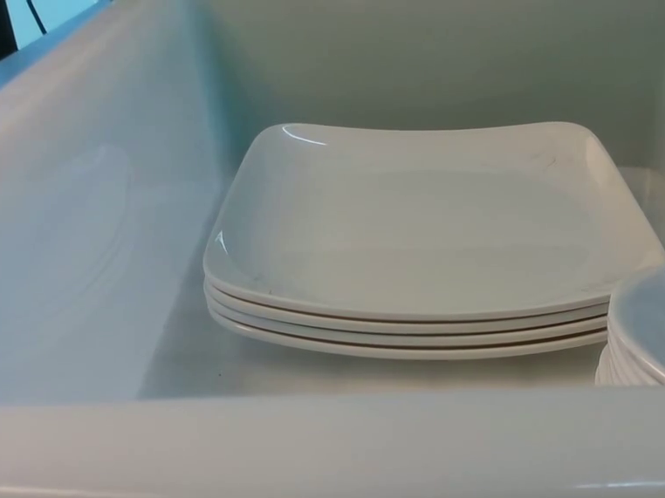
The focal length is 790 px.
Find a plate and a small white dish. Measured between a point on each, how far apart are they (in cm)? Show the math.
Plate: at (587, 338), depth ≈ 36.8 cm
Small white dish: at (475, 223), depth ≈ 46.2 cm
Gap in the image plane ≈ 8.2 cm
Depth gap = 46.2 − 36.8 = 9.4 cm
Straight-line distance = √(gap in the image plane² + depth gap²) = √(8.2² + 9.4²) = 12.5 cm
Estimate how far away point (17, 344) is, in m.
0.271
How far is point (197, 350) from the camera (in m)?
0.402
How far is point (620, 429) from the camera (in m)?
0.138
